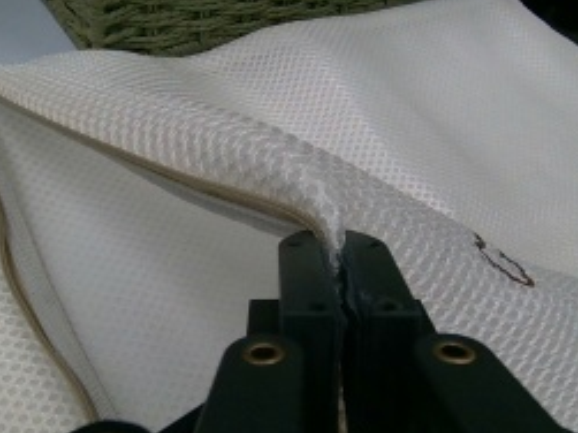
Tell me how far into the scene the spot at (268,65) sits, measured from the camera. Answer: 28.3 cm
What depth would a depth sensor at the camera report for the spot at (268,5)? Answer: 29.1 cm
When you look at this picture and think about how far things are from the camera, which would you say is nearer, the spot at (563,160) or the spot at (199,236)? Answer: The spot at (199,236)
